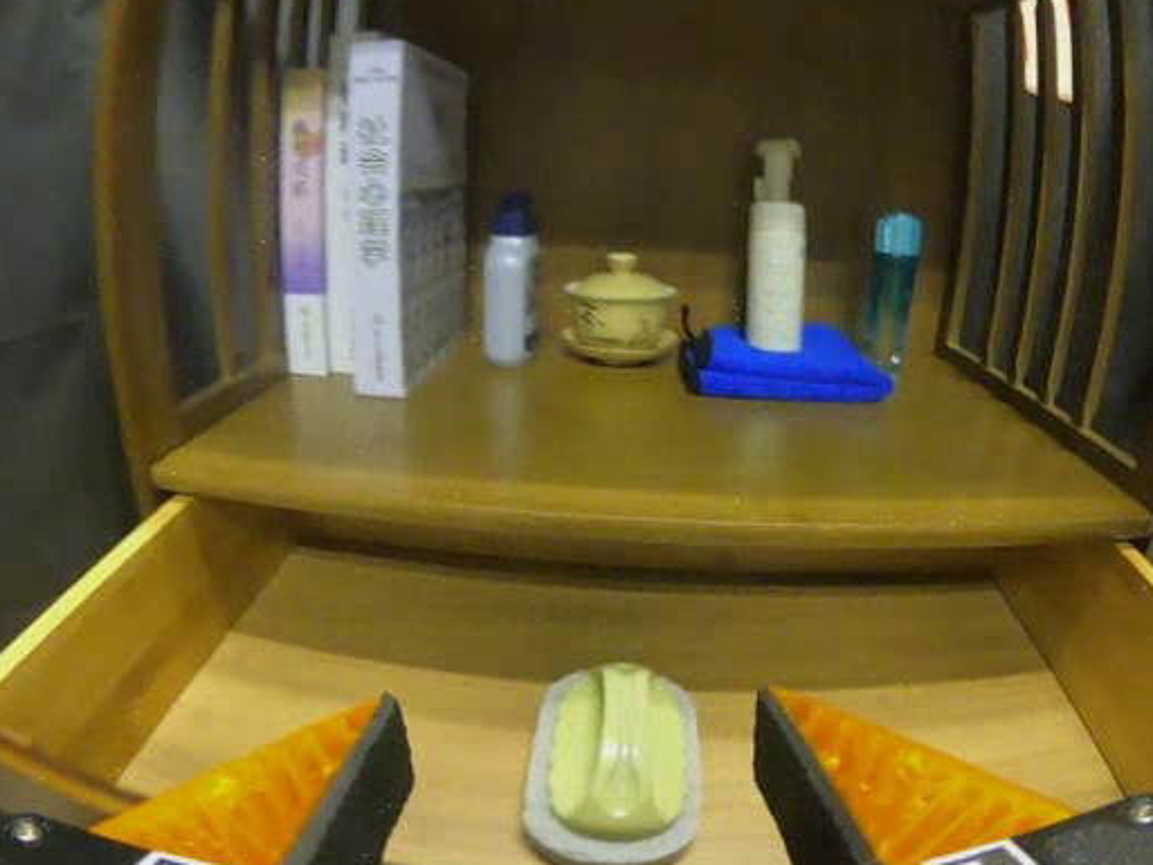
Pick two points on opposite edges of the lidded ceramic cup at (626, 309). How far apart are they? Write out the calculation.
True size: about 8.2 cm
Endpoints: (564, 307), (676, 312)
Apparent size = sqrt((676 - 564)^2 + (312 - 307)^2) = 112 px
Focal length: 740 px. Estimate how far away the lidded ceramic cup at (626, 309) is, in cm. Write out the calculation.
Distance from the camera = focal length * true size / apparent size = 740 * 8.2 / 112 = 54.2 cm
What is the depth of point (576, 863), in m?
0.23
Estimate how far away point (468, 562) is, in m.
0.46
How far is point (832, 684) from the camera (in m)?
0.35
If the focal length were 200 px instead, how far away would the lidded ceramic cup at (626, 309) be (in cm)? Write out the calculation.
Distance from the camera = focal length * true size / apparent size = 200 * 8.2 / 112 = 14.6 cm
